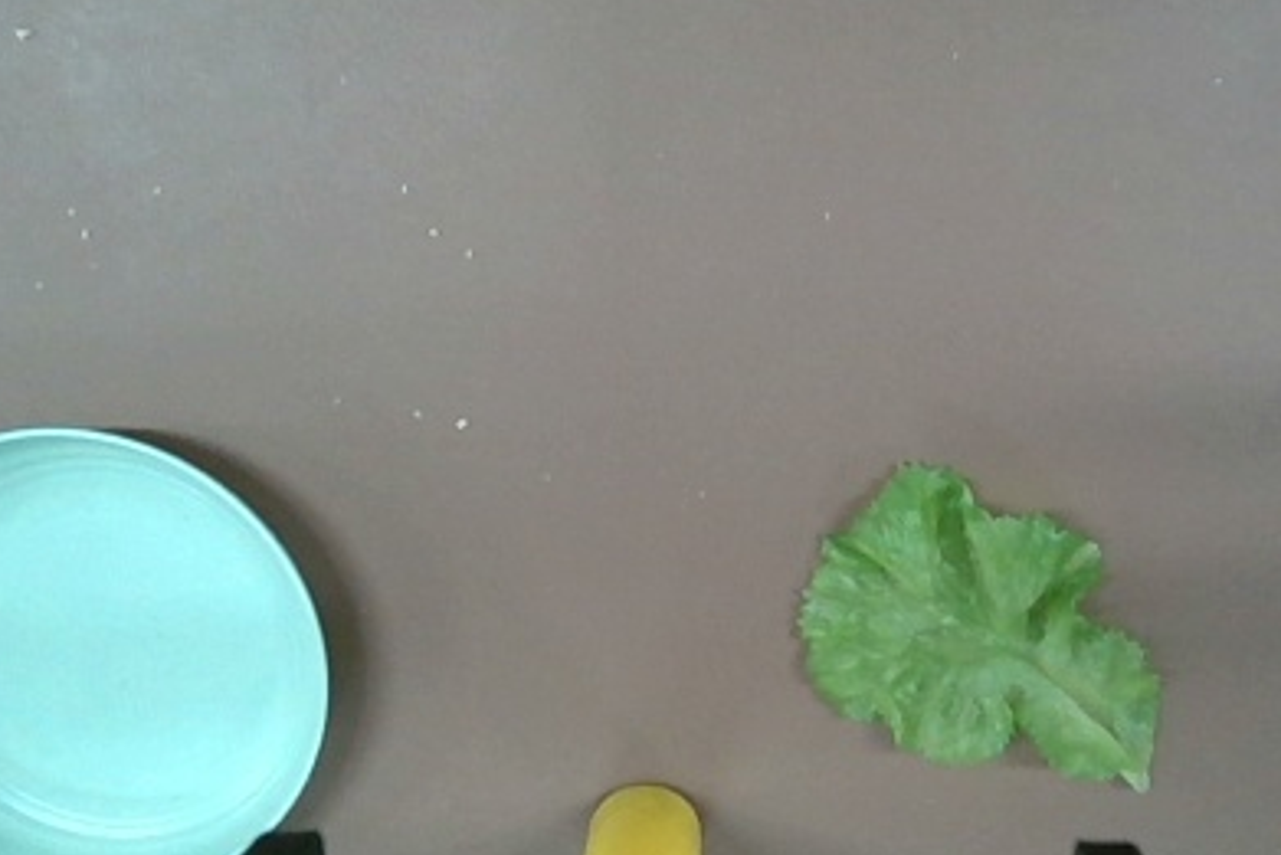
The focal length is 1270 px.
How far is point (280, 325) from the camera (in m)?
0.506
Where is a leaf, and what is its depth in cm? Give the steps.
Position in the image: (951, 633)
Edge pixels: (820, 557), (1156, 720)
Span in the image = sqrt((1156 - 820)^2 + (720 - 557)^2) = 373 px
True span ≈ 15.9 cm
Depth = focal length * true span / span in the image = 1270 * 15.9 / 373 = 54.1 cm
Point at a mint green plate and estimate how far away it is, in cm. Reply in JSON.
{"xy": [76, 656], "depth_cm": 52.4}
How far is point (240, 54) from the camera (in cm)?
48.8
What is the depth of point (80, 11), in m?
0.485
